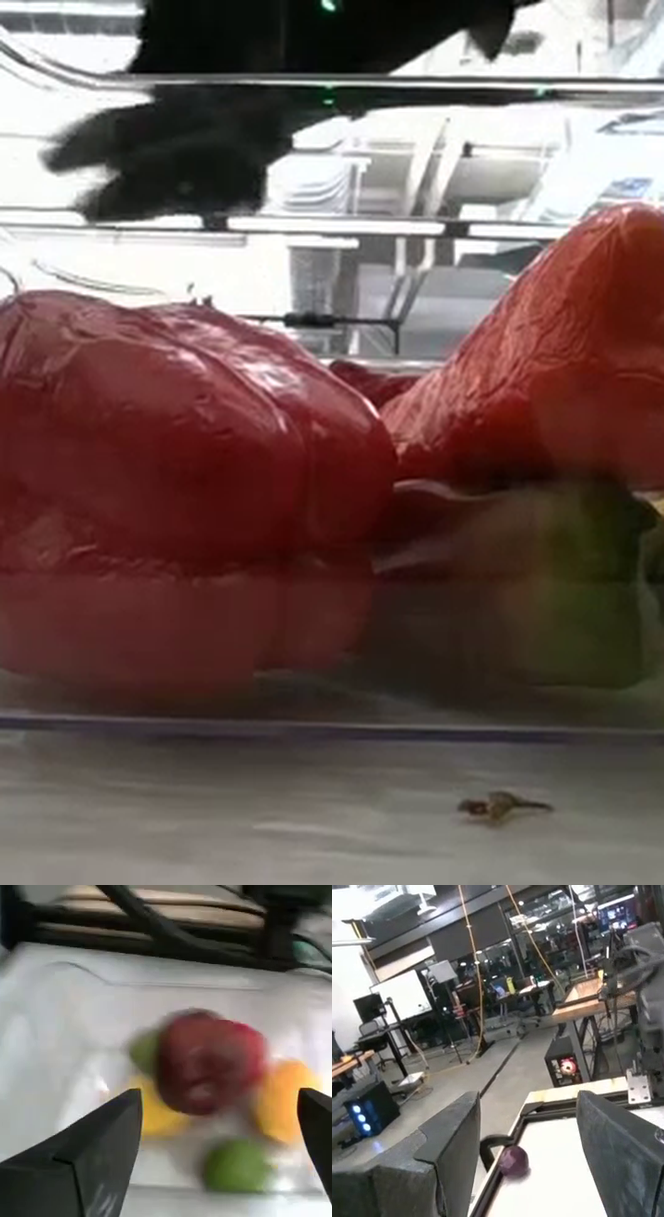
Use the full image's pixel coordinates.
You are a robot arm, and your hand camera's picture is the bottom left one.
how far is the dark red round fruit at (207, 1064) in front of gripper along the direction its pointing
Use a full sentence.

Measured along the approach axis, the fingertips are short of the dark red round fruit at (207, 1064) by 10.7 cm.

